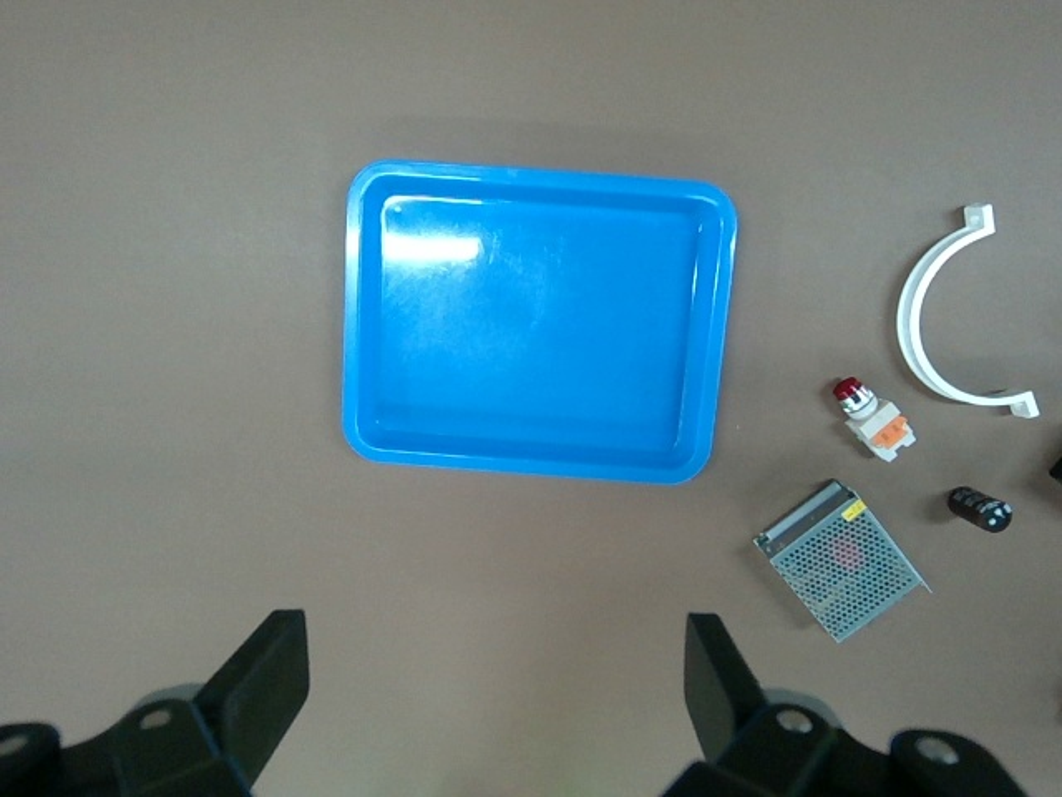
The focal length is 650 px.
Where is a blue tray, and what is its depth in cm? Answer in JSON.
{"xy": [536, 314], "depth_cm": 58.9}
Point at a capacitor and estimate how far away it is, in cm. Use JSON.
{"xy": [989, 513], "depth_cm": 56.3}
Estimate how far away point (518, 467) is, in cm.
58.6
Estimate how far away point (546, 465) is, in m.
0.585
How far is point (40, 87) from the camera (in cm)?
56.0
